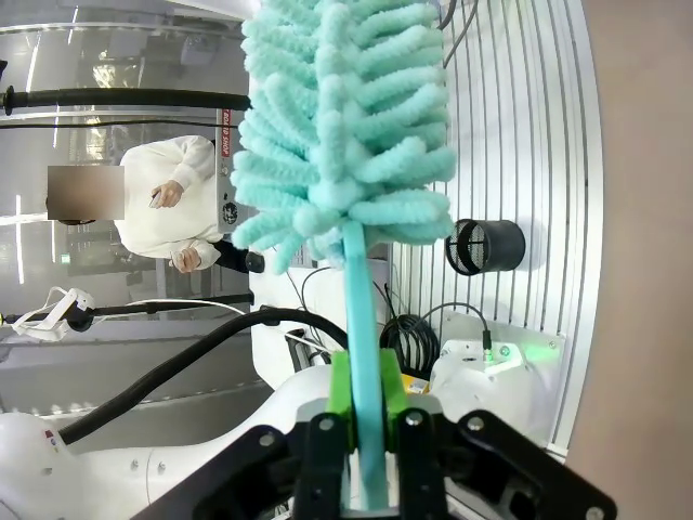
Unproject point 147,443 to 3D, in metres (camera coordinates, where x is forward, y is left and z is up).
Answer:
(2.096, 1.276, -1.122)

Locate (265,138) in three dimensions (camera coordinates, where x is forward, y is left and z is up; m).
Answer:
(0.155, 0.034, 0.055)

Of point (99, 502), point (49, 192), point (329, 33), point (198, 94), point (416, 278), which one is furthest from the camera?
point (49, 192)

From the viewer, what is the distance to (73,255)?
6.535 feet

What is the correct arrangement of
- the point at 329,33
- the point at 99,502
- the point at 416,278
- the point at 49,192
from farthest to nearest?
the point at 49,192, the point at 416,278, the point at 99,502, the point at 329,33

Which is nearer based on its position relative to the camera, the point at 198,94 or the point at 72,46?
the point at 198,94

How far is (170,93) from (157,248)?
1.20m

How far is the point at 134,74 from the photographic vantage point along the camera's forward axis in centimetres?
207.1

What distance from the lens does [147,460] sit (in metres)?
0.33

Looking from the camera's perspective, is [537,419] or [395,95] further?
[537,419]

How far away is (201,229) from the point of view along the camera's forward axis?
143.3cm

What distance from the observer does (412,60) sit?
0.14 metres

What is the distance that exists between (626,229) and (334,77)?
12.75 inches

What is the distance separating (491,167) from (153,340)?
7.501 feet

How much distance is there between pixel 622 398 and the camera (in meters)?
0.31

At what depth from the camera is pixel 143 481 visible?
30.3 cm

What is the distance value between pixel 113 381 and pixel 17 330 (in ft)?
4.48

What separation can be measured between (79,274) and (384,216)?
2.52 meters

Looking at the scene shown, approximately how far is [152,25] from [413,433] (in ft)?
9.48

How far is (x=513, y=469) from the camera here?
0.09 m

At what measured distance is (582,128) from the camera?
0.45 metres

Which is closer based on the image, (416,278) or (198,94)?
(198,94)

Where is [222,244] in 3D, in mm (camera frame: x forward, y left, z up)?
(1532, 508, 98)
